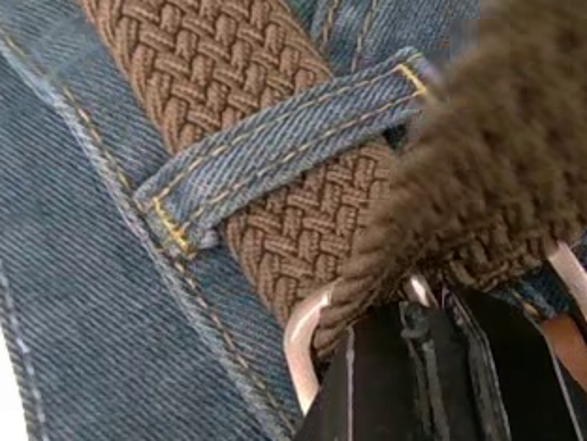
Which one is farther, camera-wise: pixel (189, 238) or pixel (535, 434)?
pixel (189, 238)
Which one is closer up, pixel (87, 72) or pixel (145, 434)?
pixel (145, 434)
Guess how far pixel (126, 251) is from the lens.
~0.119 metres
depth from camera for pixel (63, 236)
~0.123 metres
